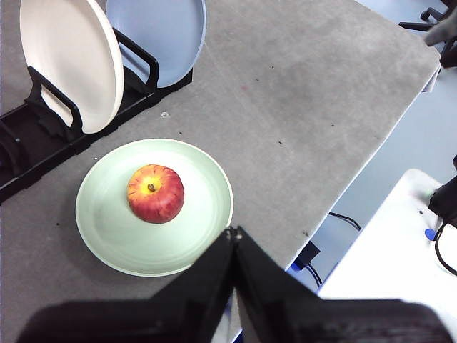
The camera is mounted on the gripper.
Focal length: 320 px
The real-world width of the apple is close to 6.7 centimetres.
A straight line from the apple located at (156, 193) to the plate located at (200, 214) would be 8.1 centimetres long.
The camera sees the apple at a depth of 38.5 centimetres.
